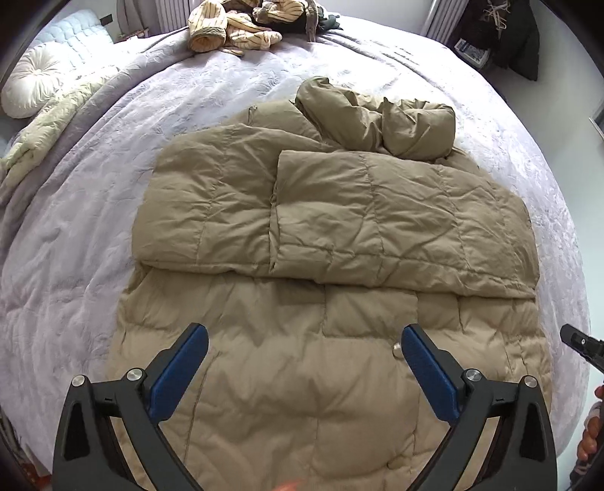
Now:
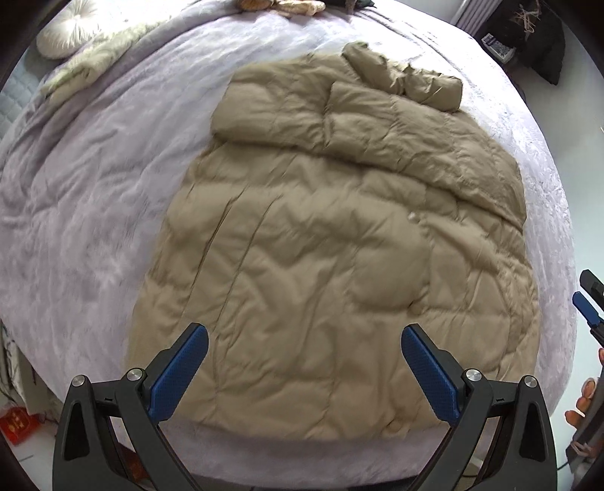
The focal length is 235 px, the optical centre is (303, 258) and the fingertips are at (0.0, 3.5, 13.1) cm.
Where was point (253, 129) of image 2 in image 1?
[175, 254]
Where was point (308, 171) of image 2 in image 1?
[252, 309]
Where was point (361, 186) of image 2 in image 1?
[324, 324]
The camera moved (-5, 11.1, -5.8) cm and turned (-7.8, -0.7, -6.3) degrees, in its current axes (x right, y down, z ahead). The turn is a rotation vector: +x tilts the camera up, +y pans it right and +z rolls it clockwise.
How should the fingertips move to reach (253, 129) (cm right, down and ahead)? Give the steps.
Match in image 1: (175, 254)
Lens distortion: too large to triangulate
Estimated depth ~ 24.5 cm
Right of the camera ~ -6.0 cm
Down from the camera ~ -15.4 cm
Offset = (right, down, depth) - fingertips = (-6.0, -15.4, 24.5) - (0.0, 3.5, 13.1) = (-6.0, -18.9, 11.4) cm
Would the fingertips close on that exact spot? no
